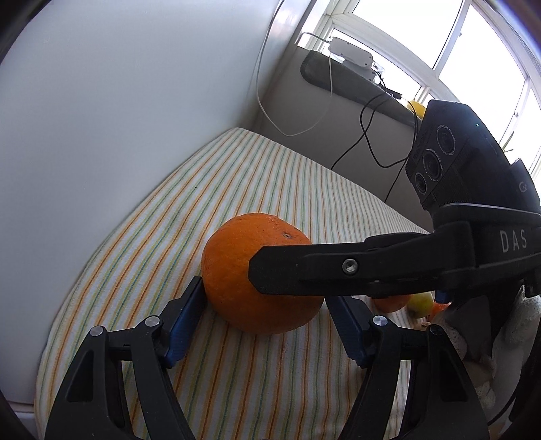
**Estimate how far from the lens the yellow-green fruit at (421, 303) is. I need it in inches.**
The camera is 7 inches from the yellow-green fruit at (421, 303).

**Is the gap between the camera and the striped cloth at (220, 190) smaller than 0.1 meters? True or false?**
false

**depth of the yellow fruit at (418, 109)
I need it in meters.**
The depth is 0.44 meters.

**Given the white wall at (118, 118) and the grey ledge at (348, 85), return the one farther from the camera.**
I'd go with the grey ledge.

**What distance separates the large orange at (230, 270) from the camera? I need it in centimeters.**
It's roughly 9 centimeters from the lens.

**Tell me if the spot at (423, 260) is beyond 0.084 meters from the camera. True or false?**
false

